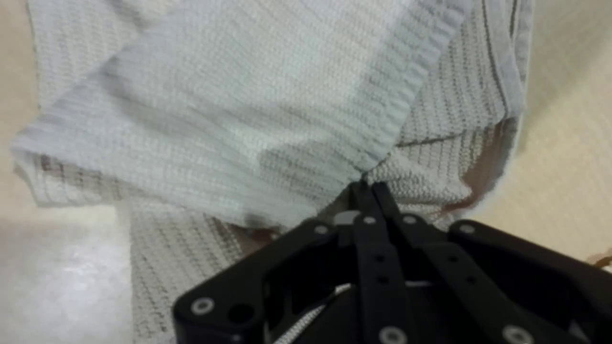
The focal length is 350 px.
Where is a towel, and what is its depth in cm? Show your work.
Pixel: (228, 105)
Endpoints: (22, 171), (503, 171)
Apparent span = 503 - 22 = 481 px
Physical span: about 21.6 cm
Distance from the camera = focal length * physical span / apparent span = 350 * 21.6 / 481 = 15.7 cm
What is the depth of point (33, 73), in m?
0.143
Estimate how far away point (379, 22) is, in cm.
15.3
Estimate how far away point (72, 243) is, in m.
0.158
